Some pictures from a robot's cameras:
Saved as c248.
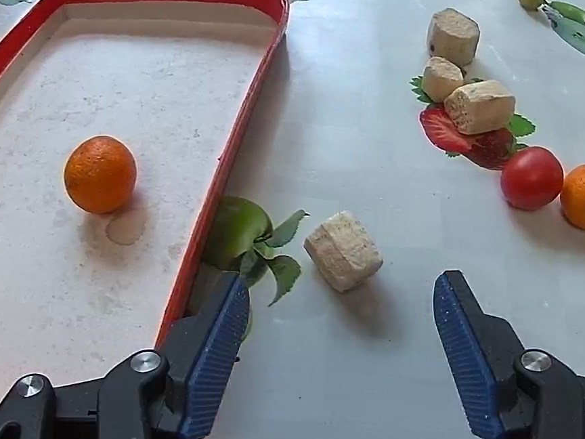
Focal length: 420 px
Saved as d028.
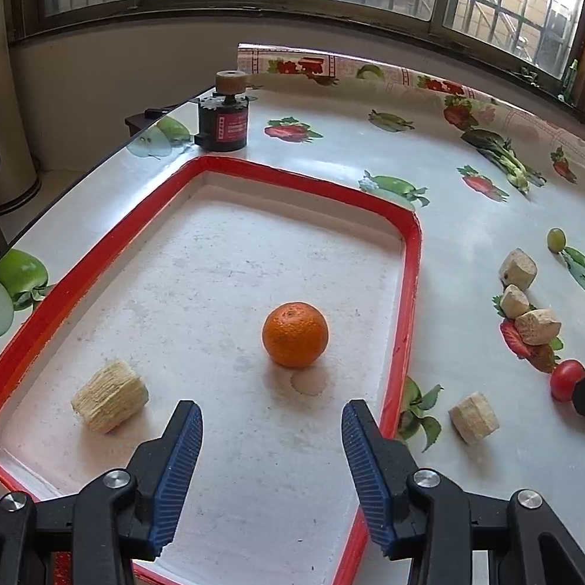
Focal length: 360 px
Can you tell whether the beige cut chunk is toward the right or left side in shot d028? Left
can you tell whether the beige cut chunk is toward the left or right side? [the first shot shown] Right
